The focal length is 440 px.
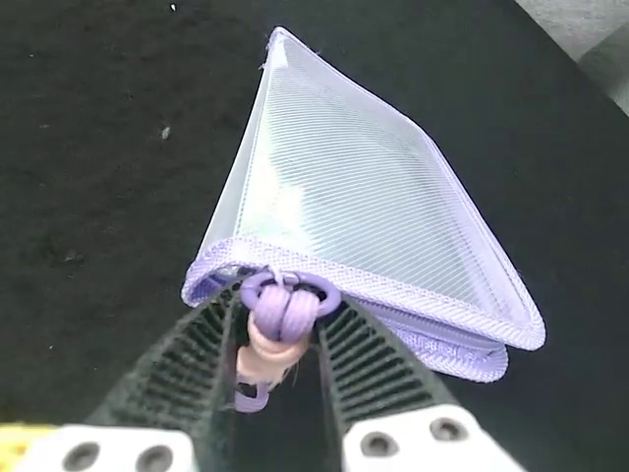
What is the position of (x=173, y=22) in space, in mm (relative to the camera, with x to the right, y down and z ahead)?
(-104, -150, 311)

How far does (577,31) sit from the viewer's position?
15.46 inches

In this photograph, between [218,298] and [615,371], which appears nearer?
[218,298]

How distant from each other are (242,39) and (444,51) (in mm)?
162

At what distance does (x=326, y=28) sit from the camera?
0.340 m

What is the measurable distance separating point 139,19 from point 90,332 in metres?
0.212

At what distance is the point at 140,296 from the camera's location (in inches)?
9.29

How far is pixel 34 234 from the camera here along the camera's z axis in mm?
236

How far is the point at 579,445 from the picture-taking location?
0.851ft

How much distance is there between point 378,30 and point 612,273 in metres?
0.249

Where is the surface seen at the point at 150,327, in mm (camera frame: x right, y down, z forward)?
(-90, 48, 232)

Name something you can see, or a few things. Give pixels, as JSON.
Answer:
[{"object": "pouch", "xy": [364, 225]}]

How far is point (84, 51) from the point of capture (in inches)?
11.12

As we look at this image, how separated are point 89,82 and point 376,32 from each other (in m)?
0.212

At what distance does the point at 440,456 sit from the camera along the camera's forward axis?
73 mm

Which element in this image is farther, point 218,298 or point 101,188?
point 101,188

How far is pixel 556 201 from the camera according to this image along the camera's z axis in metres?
0.321
